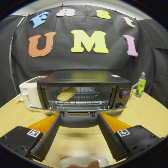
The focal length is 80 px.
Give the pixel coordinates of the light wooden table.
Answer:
(149, 114)

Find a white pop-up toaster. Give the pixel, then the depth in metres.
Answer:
[29,93], 0.268 metres

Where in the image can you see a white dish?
(80,161)

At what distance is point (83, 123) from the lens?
133 millimetres

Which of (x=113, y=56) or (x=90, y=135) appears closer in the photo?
(x=90, y=135)

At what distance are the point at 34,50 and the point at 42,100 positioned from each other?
0.64m

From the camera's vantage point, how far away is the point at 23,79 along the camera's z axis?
2.048ft

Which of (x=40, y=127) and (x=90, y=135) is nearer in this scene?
(x=40, y=127)

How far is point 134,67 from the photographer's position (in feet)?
2.23

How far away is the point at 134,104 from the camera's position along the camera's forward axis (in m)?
0.36

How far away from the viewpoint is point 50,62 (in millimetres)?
604

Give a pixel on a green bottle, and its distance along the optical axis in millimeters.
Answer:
(141,85), 424 millimeters

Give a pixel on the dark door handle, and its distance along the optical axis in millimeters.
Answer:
[78,121], 132 millimeters

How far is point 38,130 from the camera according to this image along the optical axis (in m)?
0.07

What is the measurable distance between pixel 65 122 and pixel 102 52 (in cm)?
69.0

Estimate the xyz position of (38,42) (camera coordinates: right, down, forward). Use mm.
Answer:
(-436, -485, 549)

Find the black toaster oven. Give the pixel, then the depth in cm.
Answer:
[84, 80], 22.7 cm

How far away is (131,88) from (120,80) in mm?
52

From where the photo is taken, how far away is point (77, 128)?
0.23m

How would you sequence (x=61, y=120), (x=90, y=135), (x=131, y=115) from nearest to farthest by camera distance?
1. (x=61, y=120)
2. (x=90, y=135)
3. (x=131, y=115)

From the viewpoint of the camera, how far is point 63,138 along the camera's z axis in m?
0.18

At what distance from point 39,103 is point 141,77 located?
647 millimetres

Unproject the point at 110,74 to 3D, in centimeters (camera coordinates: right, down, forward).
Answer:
(12.3, -5.0, 33.3)
